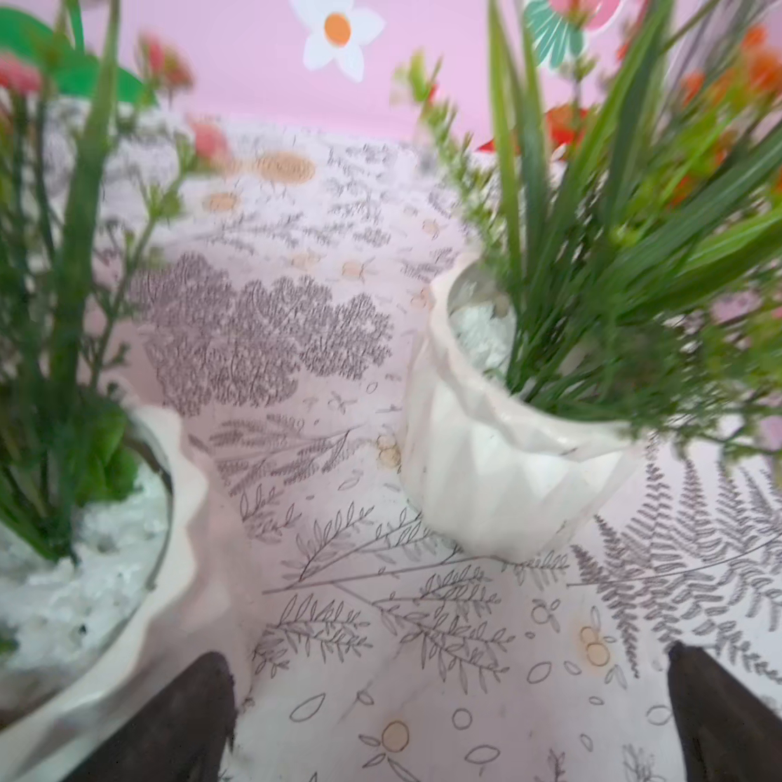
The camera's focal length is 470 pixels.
The tool-frame vertical offset from the gripper line to the white pot at 510,471 comes out to 0.8 cm up.
To grasp the white pot at 510,471, the jaws have to slide right.
The axial distance from the jaws to the white pot at 510,471 is 6.0 cm.
